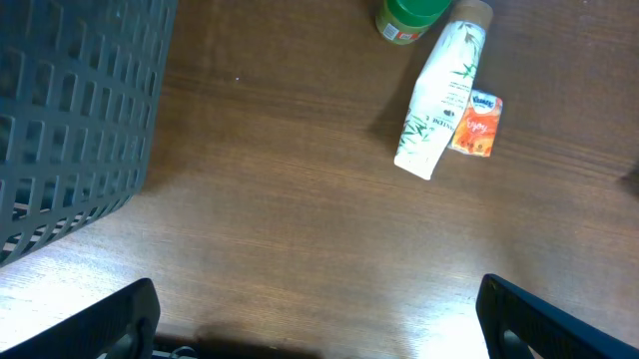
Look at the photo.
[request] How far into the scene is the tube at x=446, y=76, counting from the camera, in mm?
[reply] Maybe 385 millimetres.
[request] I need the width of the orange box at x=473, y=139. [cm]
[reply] Around 4.6 centimetres across.
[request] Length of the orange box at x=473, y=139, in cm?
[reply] Roughly 7.8 centimetres.
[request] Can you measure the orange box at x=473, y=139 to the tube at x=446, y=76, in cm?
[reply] Straight line: 8.4 centimetres.
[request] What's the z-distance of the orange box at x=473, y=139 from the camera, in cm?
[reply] Somewhere near 40.0 centimetres.
